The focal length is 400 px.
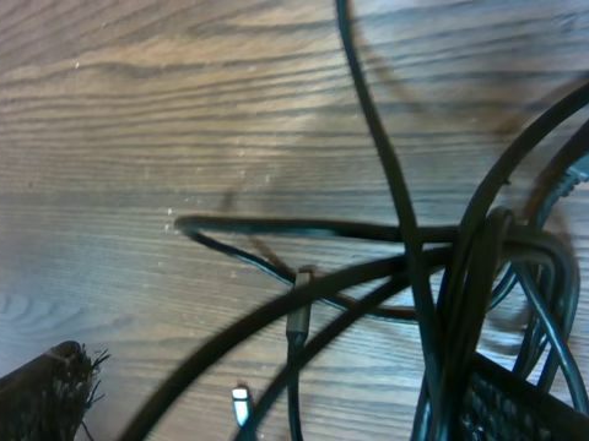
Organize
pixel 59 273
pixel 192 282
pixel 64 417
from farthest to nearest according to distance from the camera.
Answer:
pixel 59 273 → pixel 192 282 → pixel 64 417

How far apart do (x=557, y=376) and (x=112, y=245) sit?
9.43 inches

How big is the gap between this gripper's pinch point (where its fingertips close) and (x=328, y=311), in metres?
0.108

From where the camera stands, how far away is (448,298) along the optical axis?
0.101m

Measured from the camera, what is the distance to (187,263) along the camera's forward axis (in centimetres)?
22.5

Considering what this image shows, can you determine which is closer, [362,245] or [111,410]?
[362,245]

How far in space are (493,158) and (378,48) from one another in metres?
0.057

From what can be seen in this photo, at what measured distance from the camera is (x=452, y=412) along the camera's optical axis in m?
0.088

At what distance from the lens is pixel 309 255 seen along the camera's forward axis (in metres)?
0.191

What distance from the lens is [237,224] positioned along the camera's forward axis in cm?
20.0

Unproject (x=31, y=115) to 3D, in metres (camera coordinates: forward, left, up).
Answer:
(0.227, 0.156, 0.062)

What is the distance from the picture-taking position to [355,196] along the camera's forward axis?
170 millimetres

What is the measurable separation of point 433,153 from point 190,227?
12.7 cm

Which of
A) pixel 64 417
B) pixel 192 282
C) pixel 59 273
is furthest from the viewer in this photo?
pixel 59 273

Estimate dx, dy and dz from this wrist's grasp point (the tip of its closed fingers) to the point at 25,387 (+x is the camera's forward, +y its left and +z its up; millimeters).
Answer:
(-28, 42, 5)

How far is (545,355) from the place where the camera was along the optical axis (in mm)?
164

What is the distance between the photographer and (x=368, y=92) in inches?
5.95

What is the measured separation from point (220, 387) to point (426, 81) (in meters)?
0.219

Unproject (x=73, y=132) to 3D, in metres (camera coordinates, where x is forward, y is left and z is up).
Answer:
(0.219, 0.126, 0.050)

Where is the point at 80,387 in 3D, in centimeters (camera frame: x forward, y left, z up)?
(8.3, 4.6, -3.6)

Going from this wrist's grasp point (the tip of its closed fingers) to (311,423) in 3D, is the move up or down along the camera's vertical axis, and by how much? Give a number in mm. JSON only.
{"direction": "down", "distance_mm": 87}

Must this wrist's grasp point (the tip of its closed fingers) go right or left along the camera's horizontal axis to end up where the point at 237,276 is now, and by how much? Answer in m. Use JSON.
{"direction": "left", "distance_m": 0.025}

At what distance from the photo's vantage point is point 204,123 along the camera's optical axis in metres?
0.184

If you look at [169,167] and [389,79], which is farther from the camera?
[169,167]

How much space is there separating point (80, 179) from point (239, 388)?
6.41 inches

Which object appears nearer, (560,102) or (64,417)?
(64,417)

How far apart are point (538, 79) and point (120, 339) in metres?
0.287
